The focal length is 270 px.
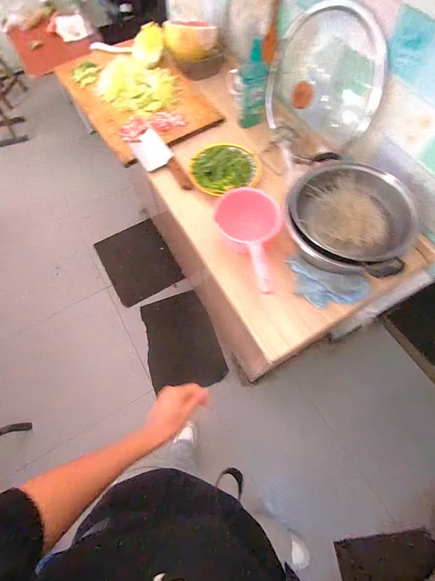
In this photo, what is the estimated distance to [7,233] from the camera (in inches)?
65.88

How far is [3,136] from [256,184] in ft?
6.707

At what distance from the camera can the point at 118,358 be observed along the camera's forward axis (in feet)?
5.557

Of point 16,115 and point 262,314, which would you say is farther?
point 16,115

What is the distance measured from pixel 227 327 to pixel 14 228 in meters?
1.511

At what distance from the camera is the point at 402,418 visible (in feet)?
4.153

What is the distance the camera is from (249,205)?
667 millimetres

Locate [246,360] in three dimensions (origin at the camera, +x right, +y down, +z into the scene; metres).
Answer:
(0.131, 0.320, 1.260)

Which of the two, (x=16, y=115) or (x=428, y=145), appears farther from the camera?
(x=16, y=115)

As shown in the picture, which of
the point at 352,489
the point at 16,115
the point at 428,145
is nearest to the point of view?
the point at 428,145

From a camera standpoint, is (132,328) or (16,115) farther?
(16,115)

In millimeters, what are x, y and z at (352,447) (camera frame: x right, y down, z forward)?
(607, 704, 1232)

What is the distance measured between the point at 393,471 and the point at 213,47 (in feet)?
5.776

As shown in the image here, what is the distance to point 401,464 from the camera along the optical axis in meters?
1.167

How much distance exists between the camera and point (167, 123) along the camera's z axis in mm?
820

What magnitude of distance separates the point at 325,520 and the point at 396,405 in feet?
1.947

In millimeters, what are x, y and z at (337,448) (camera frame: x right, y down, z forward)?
(549, 721, 1255)

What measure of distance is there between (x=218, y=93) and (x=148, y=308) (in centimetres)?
96.1

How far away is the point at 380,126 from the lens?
2.058 ft

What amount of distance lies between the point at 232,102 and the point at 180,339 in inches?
40.08

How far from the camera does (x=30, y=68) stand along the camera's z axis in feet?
4.798

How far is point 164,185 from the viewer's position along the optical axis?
783 millimetres

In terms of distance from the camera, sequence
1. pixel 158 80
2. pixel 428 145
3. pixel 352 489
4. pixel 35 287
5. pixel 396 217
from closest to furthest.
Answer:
1. pixel 428 145
2. pixel 396 217
3. pixel 158 80
4. pixel 352 489
5. pixel 35 287
